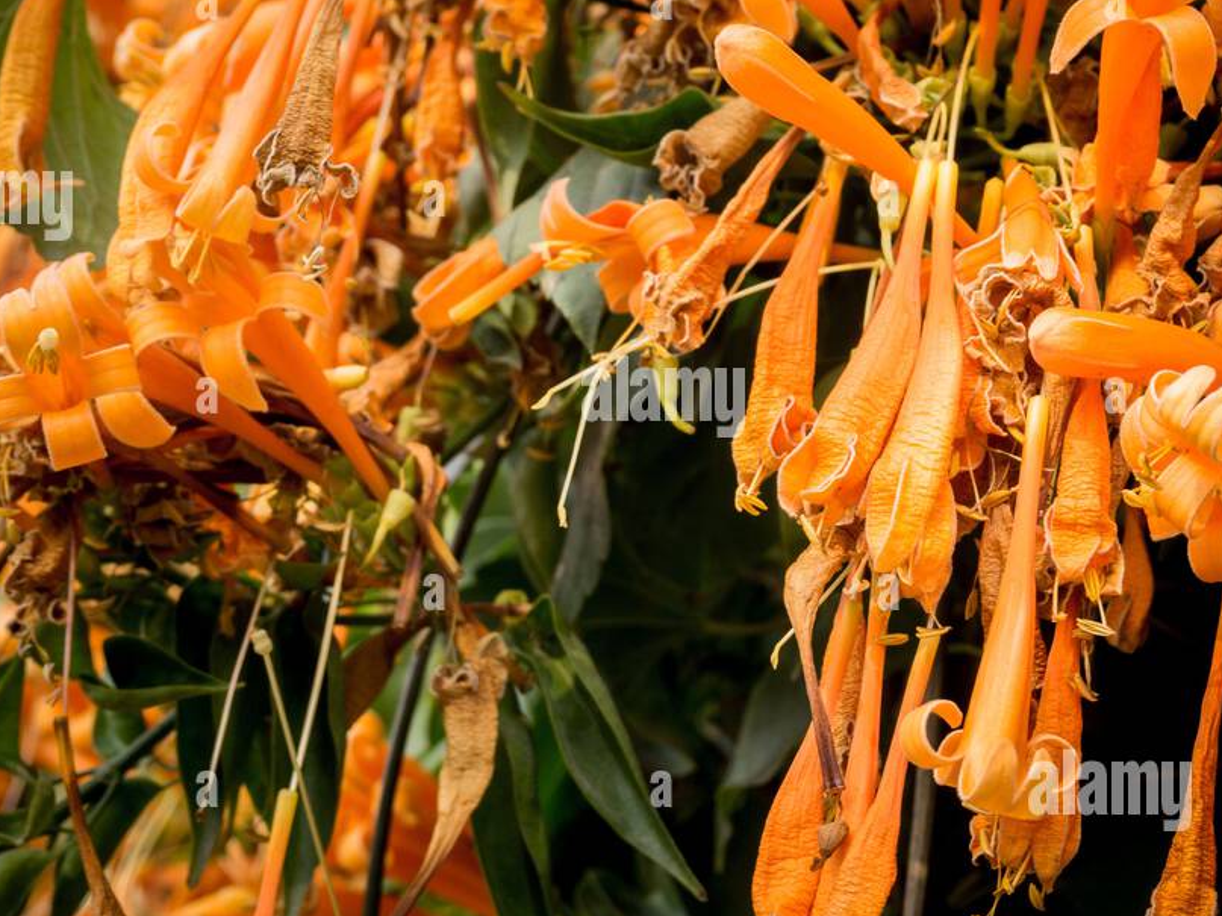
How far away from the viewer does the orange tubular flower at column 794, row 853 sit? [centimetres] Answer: 37.6
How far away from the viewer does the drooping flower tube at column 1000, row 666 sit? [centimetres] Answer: 35.9
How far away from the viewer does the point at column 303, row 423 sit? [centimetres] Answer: 45.8
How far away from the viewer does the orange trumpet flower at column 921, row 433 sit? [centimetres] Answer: 36.8
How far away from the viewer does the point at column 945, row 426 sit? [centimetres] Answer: 36.8
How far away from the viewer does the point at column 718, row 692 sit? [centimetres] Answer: 59.0
